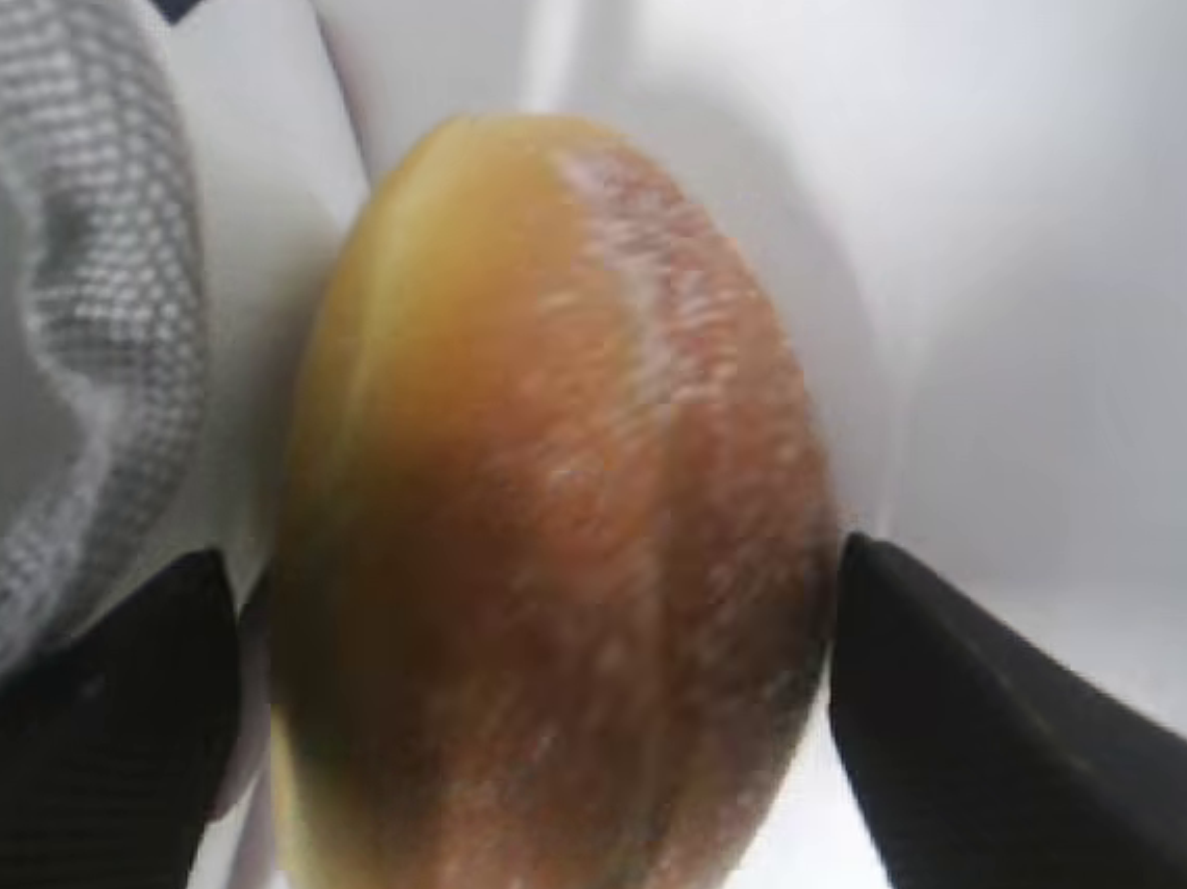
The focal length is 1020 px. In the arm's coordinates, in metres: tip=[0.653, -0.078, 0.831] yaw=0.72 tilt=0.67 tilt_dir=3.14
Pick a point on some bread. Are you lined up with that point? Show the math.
Bread: pixel (559, 563)
Going straight down, the gripper lands at: (532, 613)
Gap right in the image ≈ 0.016 m
Gap up in the image ≈ 0.010 m
Image right, in the arm's axes = (cos(yaw), sin(yaw)) = (cos(0.72), sin(0.72)) = (0.752, 0.659)
Image up, in the arm's axes = (-sin(yaw), cos(yaw)) = (-0.659, 0.752)
Move = gap right × image right + gap up × image up = 0.016 × (0.752, 0.659) + 0.010 × (-0.659, 0.752) = (0.005, 0.018) m
Target = tip + move = (0.653, -0.078) + (0.005, 0.018) = (0.658, -0.060) m
Length of the move = √(0.005² + 0.018²) = 0.019 m
Lined up (within 0.02 m)? 0.019 < 0.02, so yes
